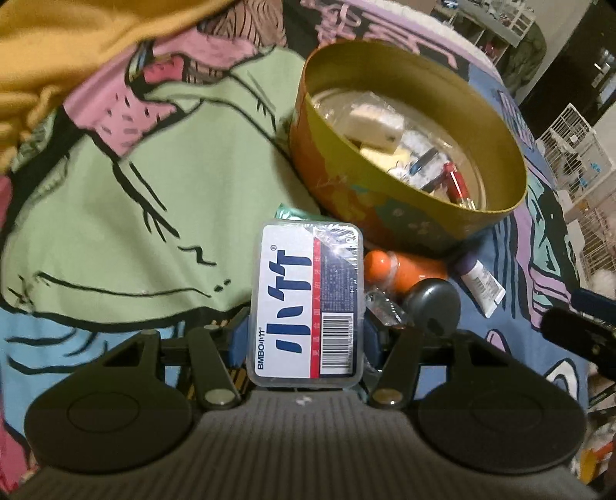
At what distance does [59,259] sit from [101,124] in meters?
0.153

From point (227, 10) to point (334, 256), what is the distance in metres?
0.537

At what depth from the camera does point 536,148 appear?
43.2 cm

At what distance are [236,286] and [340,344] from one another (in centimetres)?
10.7

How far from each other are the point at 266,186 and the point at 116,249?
0.138 metres

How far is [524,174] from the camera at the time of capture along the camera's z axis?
0.796ft

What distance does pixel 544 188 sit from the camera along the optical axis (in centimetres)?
37.6

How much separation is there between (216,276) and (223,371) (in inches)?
5.57

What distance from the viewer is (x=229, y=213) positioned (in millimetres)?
228

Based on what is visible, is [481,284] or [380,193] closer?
[380,193]

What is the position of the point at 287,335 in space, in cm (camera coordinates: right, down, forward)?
(-0.8, 4.1, 12.6)

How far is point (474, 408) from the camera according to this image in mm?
49

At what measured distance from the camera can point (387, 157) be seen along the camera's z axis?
257 millimetres

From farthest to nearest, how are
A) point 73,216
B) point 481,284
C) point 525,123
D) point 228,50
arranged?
point 525,123
point 228,50
point 481,284
point 73,216

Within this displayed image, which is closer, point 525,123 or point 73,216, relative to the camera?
point 73,216

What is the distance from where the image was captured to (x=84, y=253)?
6.98 inches

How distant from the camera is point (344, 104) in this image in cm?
32.8

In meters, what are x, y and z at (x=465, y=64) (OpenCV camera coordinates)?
(0.390, -0.442, 0.516)

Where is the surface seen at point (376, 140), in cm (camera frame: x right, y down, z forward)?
(6.8, -10.1, 25.5)

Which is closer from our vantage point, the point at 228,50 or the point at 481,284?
the point at 481,284

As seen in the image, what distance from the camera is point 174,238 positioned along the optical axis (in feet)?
0.658

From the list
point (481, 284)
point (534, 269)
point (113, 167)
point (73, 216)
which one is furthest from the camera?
point (534, 269)

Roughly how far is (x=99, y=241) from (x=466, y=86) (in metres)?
0.450
